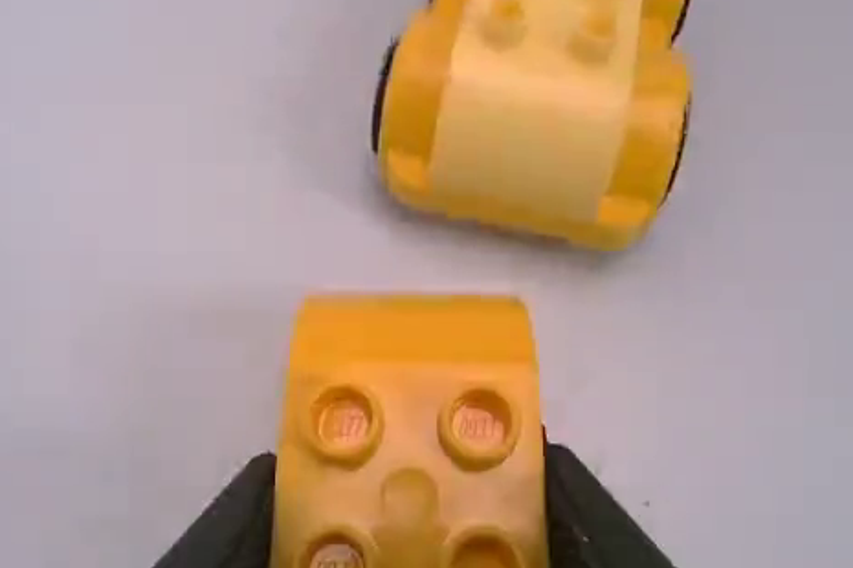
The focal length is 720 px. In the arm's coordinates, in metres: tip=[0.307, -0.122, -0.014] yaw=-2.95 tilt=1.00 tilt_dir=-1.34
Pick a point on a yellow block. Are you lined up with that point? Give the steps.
Yellow block: at (411, 488)
Going straight down, the gripper lands at: (411, 488)
Gap right in the picture ≈ 0.001 m
Gap up in the picture ≈ -0.002 m
Picture right, in the arm's axes = (cos(yaw), sin(yaw)) = (cos(-2.95), sin(-2.95)) = (-0.982, -0.190)
Picture up, in the arm's axes = (-sin(yaw), cos(yaw)) = (0.190, -0.982)
Move = gap right × picture right + gap up × picture up = 0.001 × (-0.982, -0.190) + (-0.002) × (0.190, -0.982) = (-0.001, 0.002) m
Target = tip + move = (0.307, -0.122) + (-0.001, 0.002) = (0.306, -0.120) m
Length of the move = √((-0.001)² + 0.002²) = 0.002 m
Lined up (within 0.02 m)? 0.002 < 0.02, so yes
